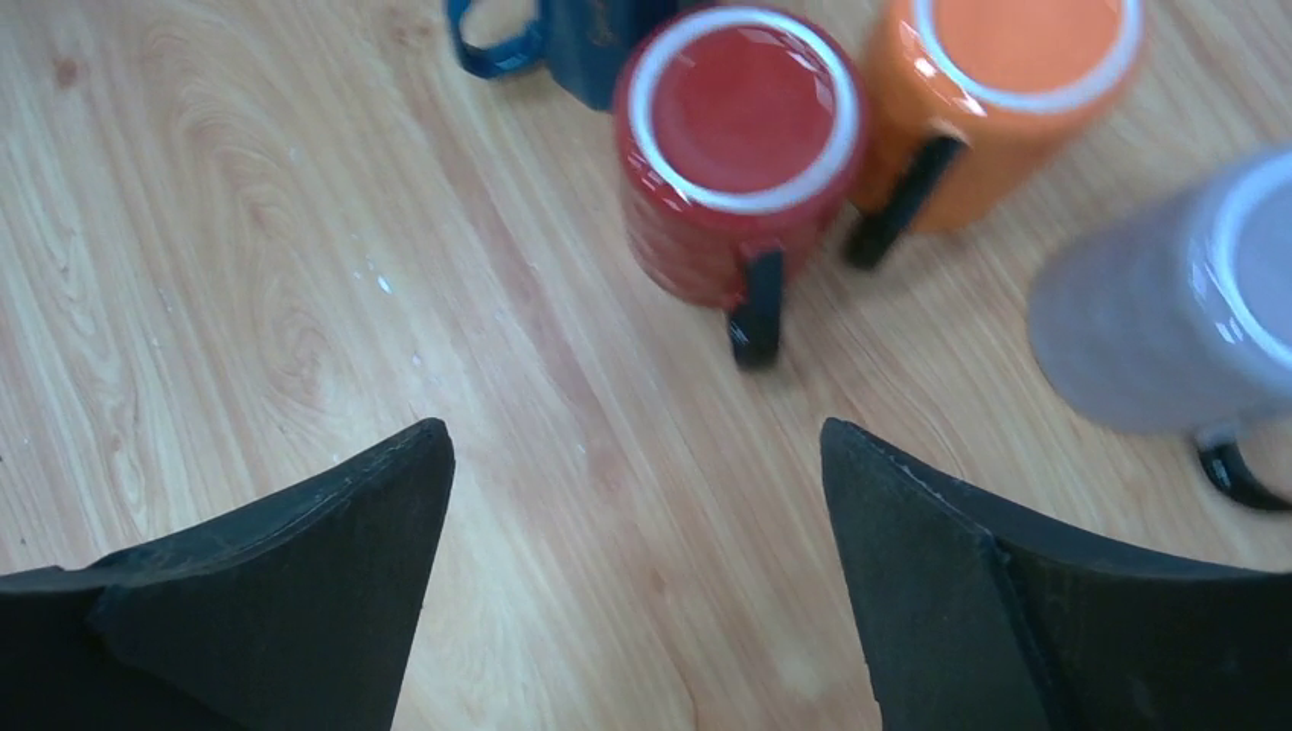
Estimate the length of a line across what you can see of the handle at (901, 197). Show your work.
True span ≈ 5.8 cm
Opposite edges: (851, 264), (949, 136)
Span in the image = √((949 − 851)² + (264 − 136)²) = 161 px
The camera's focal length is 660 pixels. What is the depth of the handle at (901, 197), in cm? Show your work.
Distance = focal length × true span / span in the image = 660 × 5.8 / 161 = 23.8 cm
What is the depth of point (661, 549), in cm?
26.8
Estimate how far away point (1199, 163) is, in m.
0.283
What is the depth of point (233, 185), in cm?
30.3
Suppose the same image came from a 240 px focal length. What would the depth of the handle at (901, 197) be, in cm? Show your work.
Distance = focal length × true span / span in the image = 240 × 5.8 / 161 = 8.6 cm
